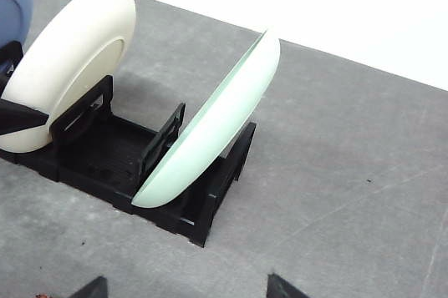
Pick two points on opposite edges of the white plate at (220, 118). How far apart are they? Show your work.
Real size ≈ 16.3 cm
Edge pixels: (150, 207), (279, 44)
Size in the image = sqrt((279 - 150)^2 + (207 - 44)^2) = 208 px
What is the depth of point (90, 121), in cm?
44.1
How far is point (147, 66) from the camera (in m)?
0.58
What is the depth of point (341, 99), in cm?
58.0
